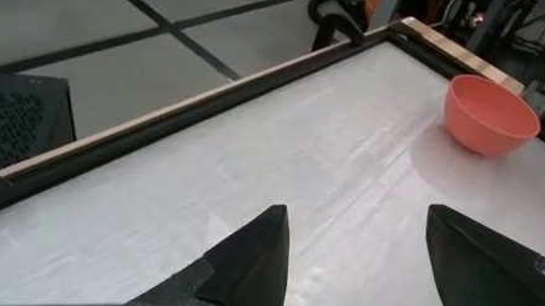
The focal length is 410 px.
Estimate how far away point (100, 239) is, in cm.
36.6
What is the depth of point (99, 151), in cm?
42.1
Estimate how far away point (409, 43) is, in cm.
85.6
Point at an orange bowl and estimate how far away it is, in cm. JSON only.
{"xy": [479, 100], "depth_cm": 69.6}
